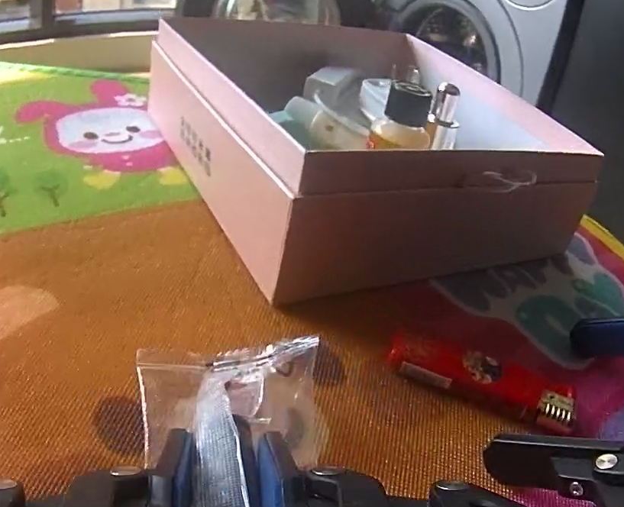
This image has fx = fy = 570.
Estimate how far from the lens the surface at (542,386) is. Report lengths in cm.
21.5 cm.

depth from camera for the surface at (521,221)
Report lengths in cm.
28.3 cm.

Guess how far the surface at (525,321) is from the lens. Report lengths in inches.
10.5 in.

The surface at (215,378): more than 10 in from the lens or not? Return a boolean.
False

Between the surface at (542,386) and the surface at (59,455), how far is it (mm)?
182 mm.

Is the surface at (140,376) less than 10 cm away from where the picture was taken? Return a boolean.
False

